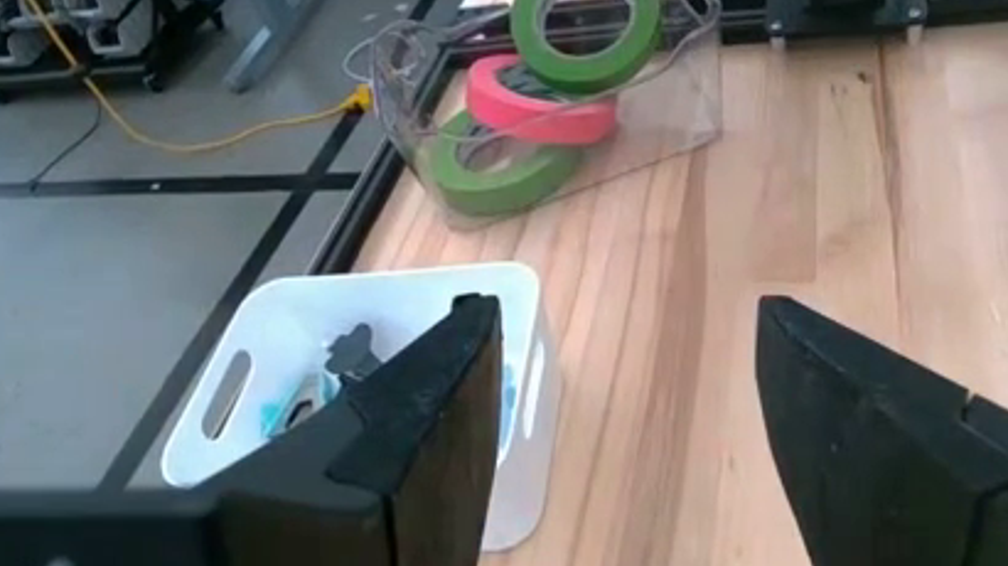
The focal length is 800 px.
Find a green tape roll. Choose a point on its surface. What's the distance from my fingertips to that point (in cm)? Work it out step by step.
Where the fingertips would meet: at (636, 338), depth: about 11.0 cm
Green tape roll: at (591, 72), depth: about 61.0 cm
Ahead = object depth - fingertip depth = 61.0 - 11.0 = 50.0 cm
Right of the fingertips: about 1.2 cm
Down from the fingertips: about -11.5 cm
Total distance = sqrt(ahead^2 + right^2 + down^2) = sqrt(50.0^2 + 1.2^2 + (-11.5)^2) = 51.3 cm
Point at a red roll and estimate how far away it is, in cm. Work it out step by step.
Position in the image: (524, 114)
Opposite edges: (469, 77), (604, 136)
Size in pixels = sqrt((604 - 469)^2 + (136 - 77)^2) = 147 px
Real size: about 11.4 cm
Depth = focal length * real size / size in pixels = 800 * 11.4 / 147 = 62.0 cm
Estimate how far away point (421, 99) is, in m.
0.734
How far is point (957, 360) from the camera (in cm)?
43.2
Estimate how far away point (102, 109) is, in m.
2.883
